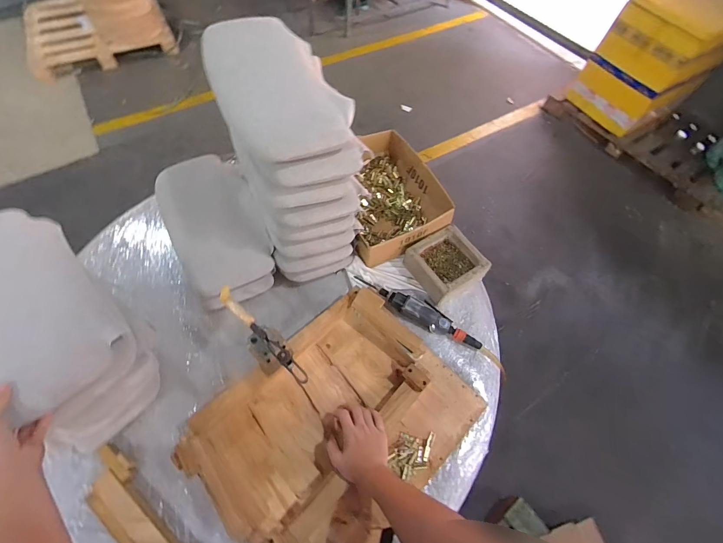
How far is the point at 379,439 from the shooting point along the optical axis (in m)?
0.68

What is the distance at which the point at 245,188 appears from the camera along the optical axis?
3.251 ft

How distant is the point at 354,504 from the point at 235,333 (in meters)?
0.48

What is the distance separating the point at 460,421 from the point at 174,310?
75.8 centimetres

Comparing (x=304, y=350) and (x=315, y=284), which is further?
(x=315, y=284)

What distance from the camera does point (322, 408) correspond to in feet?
2.51

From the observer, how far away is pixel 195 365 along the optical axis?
0.83 meters

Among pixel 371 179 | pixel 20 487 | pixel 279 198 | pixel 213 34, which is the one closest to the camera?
pixel 20 487

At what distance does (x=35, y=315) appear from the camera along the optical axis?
656 mm

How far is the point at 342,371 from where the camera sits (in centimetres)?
81.8

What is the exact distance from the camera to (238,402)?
0.77 m

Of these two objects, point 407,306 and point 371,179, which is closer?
point 407,306

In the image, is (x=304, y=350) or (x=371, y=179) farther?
(x=371, y=179)

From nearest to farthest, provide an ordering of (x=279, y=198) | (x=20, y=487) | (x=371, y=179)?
(x=20, y=487) → (x=279, y=198) → (x=371, y=179)

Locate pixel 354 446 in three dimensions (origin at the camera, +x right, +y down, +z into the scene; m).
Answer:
(-0.013, 0.341, 0.666)

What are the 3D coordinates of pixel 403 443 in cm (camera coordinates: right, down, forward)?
(9.0, 36.9, 73.2)

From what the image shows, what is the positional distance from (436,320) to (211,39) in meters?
0.82

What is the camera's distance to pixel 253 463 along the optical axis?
0.72m

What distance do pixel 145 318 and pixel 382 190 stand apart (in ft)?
2.45

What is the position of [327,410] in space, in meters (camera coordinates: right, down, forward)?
(-0.075, 0.310, 0.765)

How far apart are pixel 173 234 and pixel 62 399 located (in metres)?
0.44

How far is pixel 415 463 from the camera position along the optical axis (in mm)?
713

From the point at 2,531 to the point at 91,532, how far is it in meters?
0.37
